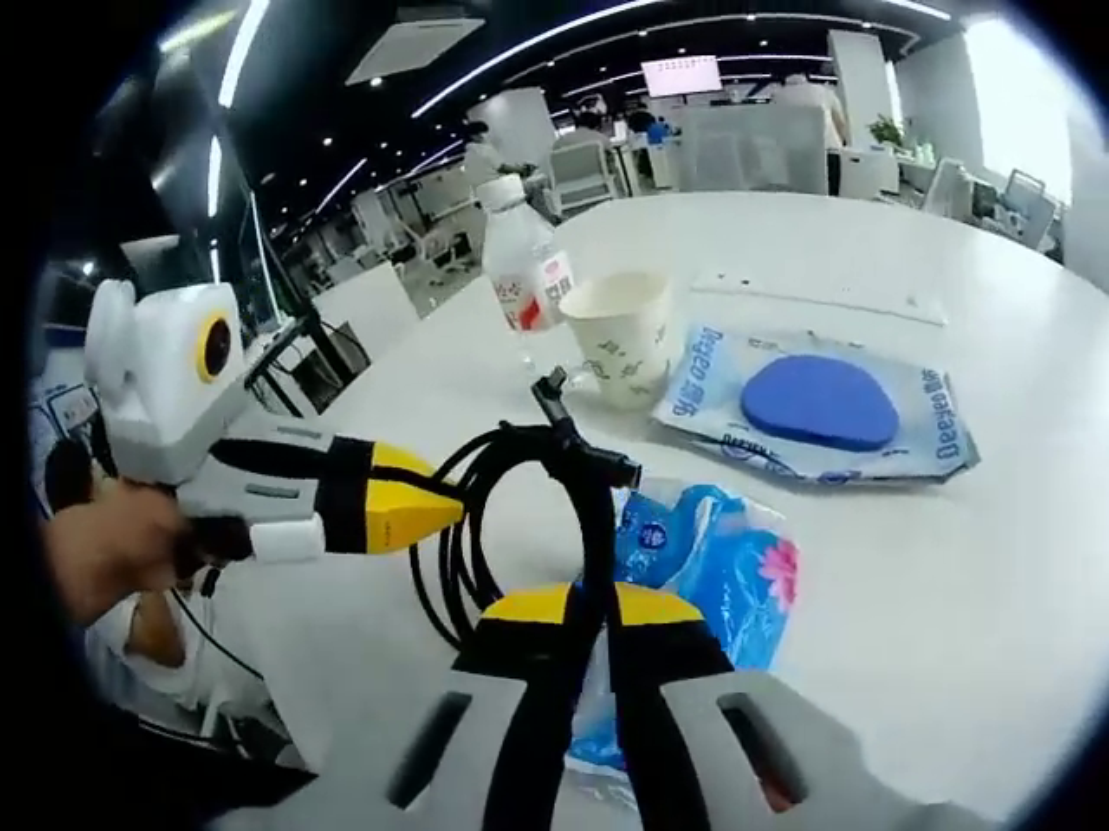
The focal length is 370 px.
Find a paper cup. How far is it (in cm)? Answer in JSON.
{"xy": [626, 347], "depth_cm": 23.3}
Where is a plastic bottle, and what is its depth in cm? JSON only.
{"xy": [529, 272], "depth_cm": 24.3}
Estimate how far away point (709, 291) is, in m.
0.377
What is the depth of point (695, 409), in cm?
23.8
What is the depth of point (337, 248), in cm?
406.0
